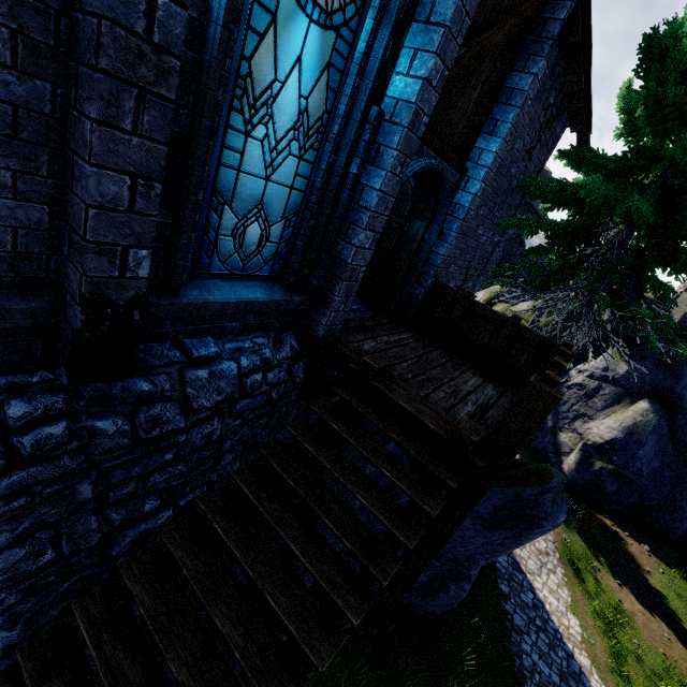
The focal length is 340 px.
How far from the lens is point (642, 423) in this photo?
62.8 feet

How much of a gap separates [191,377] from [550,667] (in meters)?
14.1

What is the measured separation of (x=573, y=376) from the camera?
22781 mm

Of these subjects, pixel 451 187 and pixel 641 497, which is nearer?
pixel 451 187

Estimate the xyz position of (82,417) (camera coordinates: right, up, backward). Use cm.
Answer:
(-219, -62, -288)

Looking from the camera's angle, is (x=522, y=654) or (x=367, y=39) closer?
(x=367, y=39)

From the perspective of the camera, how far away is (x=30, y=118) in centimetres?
207

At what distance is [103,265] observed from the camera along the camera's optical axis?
94.3 inches

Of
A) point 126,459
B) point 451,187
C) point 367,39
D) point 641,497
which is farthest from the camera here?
point 641,497

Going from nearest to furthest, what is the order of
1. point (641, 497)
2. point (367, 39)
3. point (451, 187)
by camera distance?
point (367, 39)
point (451, 187)
point (641, 497)

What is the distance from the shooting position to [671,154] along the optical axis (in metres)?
6.51

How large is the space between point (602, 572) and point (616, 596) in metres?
0.95

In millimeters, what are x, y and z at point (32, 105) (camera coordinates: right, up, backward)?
(-1852, 1417, -2047)

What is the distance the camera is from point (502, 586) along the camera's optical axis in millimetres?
12328

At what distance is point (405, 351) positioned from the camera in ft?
19.9

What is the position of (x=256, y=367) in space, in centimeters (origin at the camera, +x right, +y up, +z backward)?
(-112, -31, -439)

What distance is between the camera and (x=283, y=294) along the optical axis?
4445 millimetres

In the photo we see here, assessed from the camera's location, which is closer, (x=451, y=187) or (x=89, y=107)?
(x=89, y=107)

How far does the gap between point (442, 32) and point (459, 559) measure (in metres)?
9.61

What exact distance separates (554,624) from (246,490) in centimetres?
1425

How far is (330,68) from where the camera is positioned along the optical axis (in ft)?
11.2

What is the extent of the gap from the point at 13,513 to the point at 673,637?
2109 cm

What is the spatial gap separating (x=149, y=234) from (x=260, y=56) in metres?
1.81
